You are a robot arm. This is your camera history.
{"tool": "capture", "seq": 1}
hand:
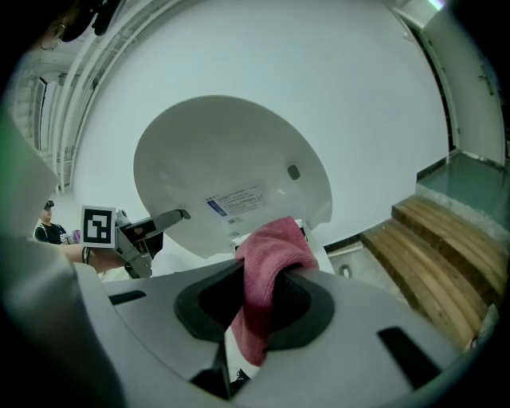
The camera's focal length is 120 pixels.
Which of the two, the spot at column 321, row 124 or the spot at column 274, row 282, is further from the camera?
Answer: spot at column 321, row 124
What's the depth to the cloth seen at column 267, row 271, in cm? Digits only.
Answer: 8.0
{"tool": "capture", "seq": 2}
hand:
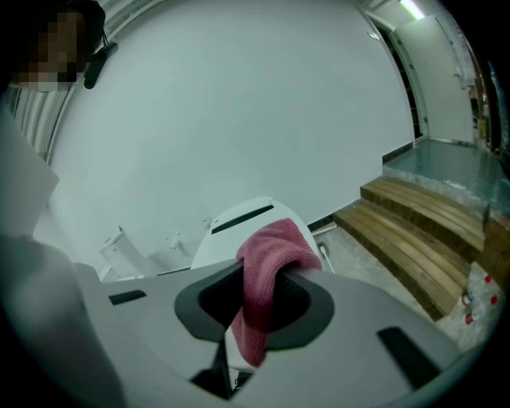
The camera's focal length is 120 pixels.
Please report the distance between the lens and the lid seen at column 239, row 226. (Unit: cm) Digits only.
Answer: 49.1
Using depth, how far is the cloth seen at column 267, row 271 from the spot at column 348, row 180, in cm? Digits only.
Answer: 105.6
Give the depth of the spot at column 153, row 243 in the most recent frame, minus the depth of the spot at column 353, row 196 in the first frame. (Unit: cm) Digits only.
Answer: 21.5
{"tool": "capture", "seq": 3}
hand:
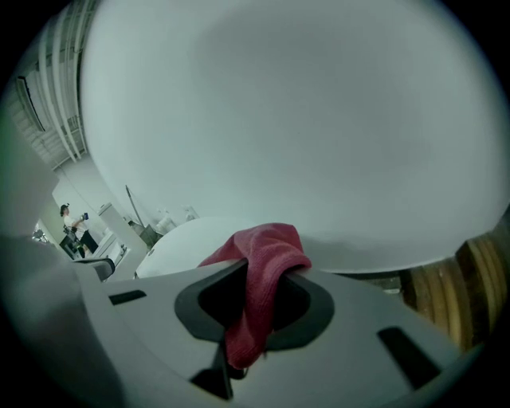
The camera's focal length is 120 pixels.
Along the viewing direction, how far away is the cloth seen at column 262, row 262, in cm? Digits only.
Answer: 9.0
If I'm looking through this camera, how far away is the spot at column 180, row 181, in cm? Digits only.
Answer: 39.7
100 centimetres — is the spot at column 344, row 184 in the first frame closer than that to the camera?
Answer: yes
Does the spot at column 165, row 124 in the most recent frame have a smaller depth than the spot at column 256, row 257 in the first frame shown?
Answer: no
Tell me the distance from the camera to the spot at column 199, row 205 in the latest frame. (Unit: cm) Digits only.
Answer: 42.9
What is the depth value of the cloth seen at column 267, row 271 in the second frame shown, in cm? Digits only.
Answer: 8.0
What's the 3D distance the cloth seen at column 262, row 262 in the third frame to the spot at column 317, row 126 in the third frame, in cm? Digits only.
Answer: 20.9
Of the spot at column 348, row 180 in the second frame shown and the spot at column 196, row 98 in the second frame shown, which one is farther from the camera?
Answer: spot at column 348, row 180 in the second frame shown
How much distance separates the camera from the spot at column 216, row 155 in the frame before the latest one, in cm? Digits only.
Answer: 68.5
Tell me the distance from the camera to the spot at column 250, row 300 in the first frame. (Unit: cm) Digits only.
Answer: 7.9
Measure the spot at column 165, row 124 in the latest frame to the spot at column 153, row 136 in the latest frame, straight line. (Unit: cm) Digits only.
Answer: 11.0
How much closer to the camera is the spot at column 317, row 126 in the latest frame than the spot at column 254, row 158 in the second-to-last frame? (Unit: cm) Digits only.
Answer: 54.7
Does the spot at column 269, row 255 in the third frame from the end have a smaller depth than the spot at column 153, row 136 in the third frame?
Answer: yes
